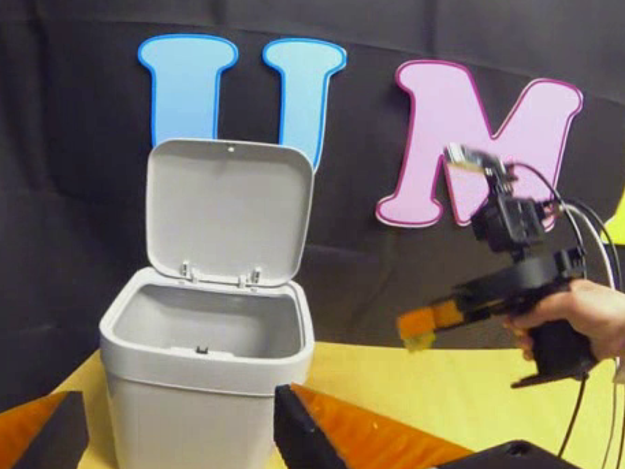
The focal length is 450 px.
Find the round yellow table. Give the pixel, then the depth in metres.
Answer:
[483, 397], 0.790 metres

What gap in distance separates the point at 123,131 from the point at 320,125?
0.344 m

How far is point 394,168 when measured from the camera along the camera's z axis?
73.8 cm

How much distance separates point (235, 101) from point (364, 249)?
1.236ft

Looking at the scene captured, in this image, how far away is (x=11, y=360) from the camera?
32.27 inches

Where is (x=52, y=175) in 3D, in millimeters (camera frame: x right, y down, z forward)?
(-499, -122, 730)

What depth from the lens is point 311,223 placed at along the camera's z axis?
0.783 m

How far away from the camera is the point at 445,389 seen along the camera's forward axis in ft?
2.666

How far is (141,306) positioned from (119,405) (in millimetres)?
166

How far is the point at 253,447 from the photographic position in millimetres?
452

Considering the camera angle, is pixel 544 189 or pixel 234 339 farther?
pixel 544 189

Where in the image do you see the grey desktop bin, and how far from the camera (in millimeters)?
(196, 412), 416 millimeters

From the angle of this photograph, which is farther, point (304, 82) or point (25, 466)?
point (304, 82)

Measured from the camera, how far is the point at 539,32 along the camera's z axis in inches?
25.32

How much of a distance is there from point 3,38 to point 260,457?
87.4 cm

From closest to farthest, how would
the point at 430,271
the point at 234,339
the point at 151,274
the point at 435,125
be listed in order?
the point at 151,274, the point at 234,339, the point at 435,125, the point at 430,271

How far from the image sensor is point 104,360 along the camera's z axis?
15.34 inches

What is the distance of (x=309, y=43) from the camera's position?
25.25 inches

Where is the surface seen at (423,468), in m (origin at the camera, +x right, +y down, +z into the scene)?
(0.034, 0.070, 0.099)
